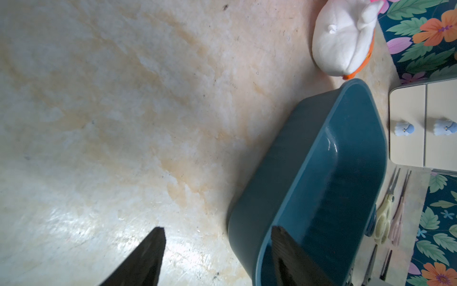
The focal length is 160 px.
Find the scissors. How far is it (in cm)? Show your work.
Pixel: (383, 212)
Endpoints: (379, 243), (390, 180)
Size in the image = √((390 - 379)² + (243 - 180)²) = 64 px
True size ≈ 15.3 cm
Depth = focal length · true size / size in the image = 160 · 15.3 / 64 = 38.2 cm
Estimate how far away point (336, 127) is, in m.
0.248
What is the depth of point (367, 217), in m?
0.215
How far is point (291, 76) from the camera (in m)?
0.219
